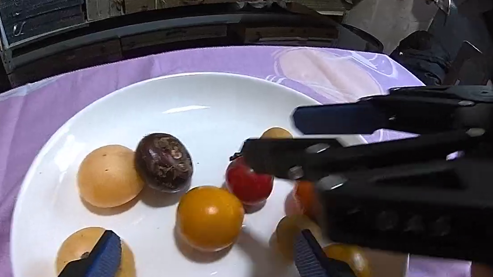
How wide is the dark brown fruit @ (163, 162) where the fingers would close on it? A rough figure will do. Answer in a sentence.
I'd estimate 37 mm.

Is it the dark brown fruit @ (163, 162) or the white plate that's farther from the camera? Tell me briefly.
The white plate.

